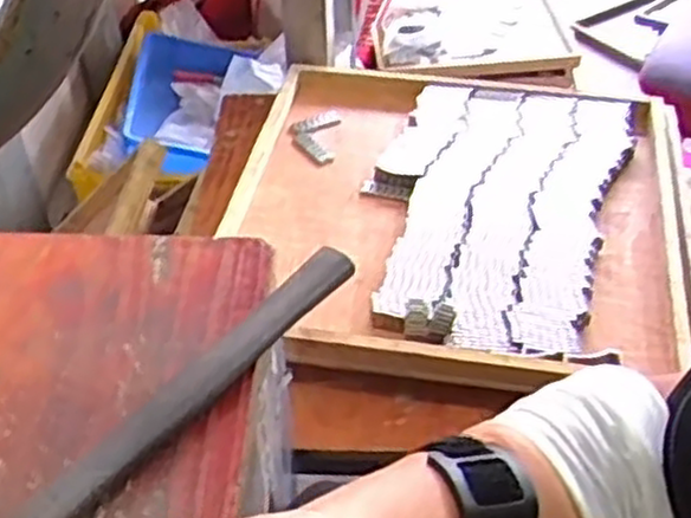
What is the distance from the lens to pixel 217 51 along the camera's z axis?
5.337 ft

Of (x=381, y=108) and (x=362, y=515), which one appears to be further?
(x=381, y=108)

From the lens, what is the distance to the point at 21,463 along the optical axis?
42.7 cm

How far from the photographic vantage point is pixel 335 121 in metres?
0.958

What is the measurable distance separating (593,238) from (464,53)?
47.39 inches

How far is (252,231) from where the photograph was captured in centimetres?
82.6

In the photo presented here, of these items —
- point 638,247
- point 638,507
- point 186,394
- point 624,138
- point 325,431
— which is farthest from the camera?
point 624,138

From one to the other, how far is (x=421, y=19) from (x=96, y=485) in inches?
68.41

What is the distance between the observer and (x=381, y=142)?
3.073ft

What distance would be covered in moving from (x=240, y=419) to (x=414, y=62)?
154.2 cm

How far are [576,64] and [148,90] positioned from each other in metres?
0.928

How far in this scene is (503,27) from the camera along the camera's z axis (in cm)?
200.9

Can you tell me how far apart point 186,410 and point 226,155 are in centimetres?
59.2

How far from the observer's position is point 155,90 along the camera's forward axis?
147.9cm

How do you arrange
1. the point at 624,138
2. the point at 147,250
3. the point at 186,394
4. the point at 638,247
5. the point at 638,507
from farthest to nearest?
the point at 624,138 > the point at 638,247 > the point at 147,250 > the point at 186,394 > the point at 638,507

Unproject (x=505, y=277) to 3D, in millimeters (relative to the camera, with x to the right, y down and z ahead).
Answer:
(136, 16, 759)

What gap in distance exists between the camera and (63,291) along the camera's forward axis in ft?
1.651

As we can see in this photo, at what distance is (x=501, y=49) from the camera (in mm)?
1947

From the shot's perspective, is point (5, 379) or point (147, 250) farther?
point (147, 250)

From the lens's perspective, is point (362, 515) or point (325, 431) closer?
point (362, 515)

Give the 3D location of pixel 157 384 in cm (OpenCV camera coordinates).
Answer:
(-9.7, 6.5, 45.8)

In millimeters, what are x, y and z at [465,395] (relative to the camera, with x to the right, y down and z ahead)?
(97, 111, 723)

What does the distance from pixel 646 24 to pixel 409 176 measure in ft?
5.033
